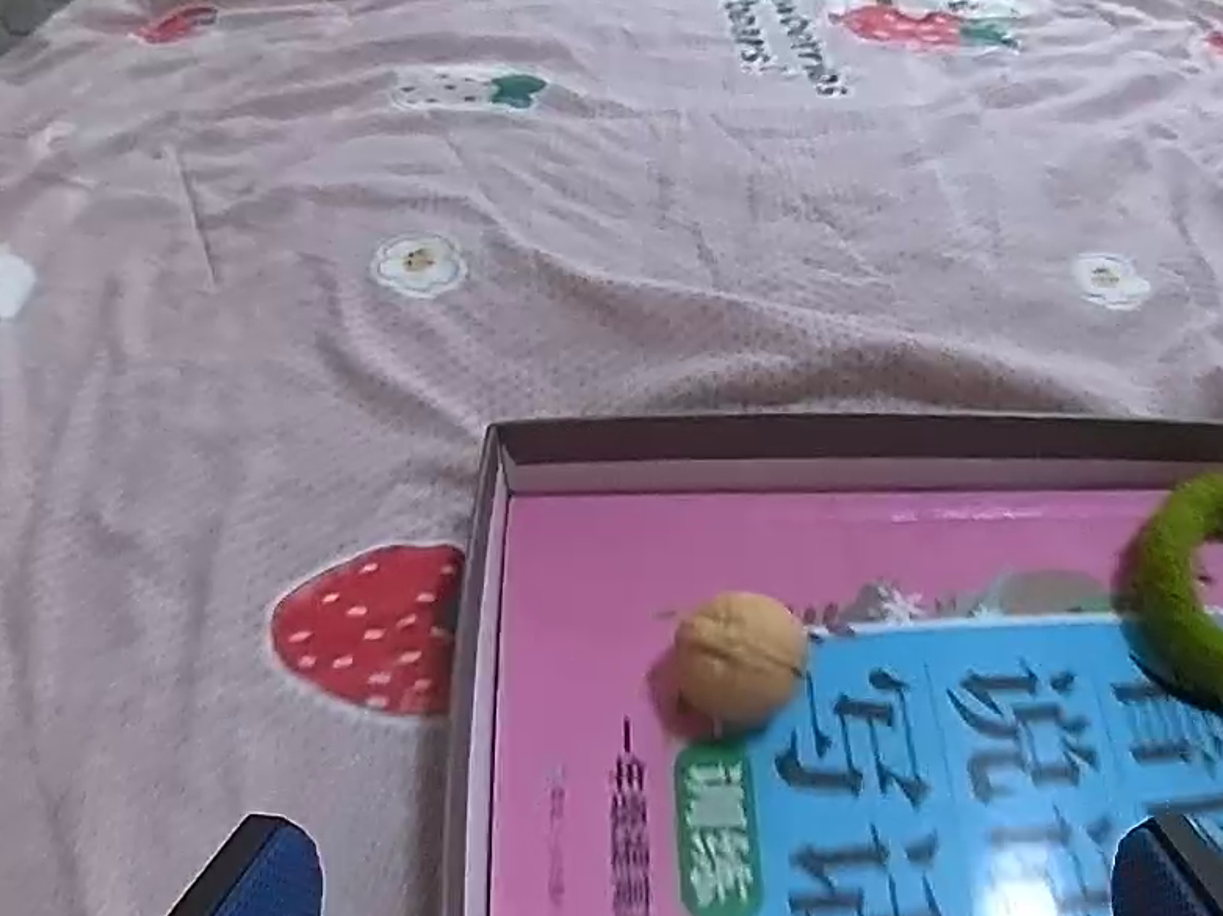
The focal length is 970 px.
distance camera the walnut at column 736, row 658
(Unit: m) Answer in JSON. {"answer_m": 0.23}
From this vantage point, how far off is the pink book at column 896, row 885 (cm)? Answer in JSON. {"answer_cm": 23}
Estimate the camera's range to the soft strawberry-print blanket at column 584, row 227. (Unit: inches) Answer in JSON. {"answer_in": 14}
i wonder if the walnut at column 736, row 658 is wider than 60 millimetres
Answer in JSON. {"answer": false}
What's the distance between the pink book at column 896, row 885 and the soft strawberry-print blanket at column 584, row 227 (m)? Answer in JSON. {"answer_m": 0.26}
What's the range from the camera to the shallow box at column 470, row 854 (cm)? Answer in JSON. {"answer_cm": 21}
